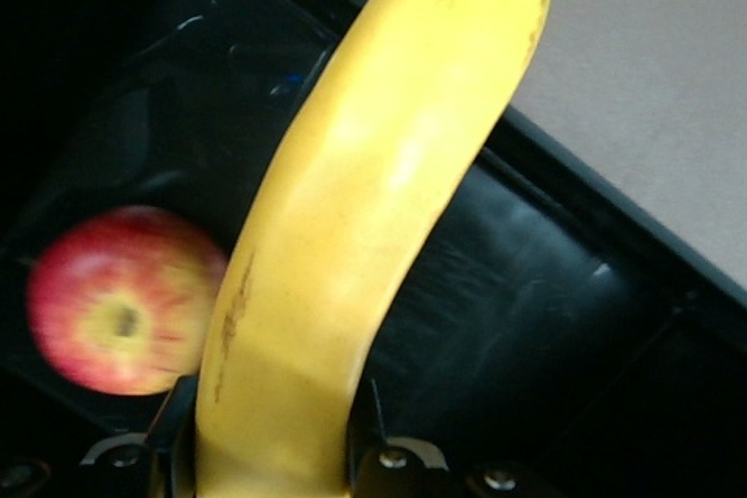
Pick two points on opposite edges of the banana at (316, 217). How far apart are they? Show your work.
Physical size ≈ 3.5 cm
Edges: (258, 194), (416, 258)
Apparent size = √((416 − 258)² + (258 − 194)²) = 170 px
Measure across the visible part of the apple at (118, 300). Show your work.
Physical size ≈ 6.8 cm
Edges: (93, 389), (144, 208)
Apparent size = √((144 − 93)² + (389 − 208)²) = 188 px
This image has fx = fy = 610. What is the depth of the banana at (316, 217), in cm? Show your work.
Depth = focal length × physical size ÷ apparent size = 610 × 3.5 ÷ 170 = 12.6 cm
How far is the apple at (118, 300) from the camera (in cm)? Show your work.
Depth = focal length × physical size ÷ apparent size = 610 × 6.8 ÷ 188 = 22.1 cm
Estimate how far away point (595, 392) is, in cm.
29.0
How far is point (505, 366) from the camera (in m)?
0.287
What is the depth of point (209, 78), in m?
0.258
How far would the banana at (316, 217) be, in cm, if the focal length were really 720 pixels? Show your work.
Depth = focal length × physical size ÷ apparent size = 720 × 3.5 ÷ 170 = 14.8 cm
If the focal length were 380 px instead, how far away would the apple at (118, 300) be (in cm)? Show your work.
Depth = focal length × physical size ÷ apparent size = 380 × 6.8 ÷ 188 = 13.7 cm
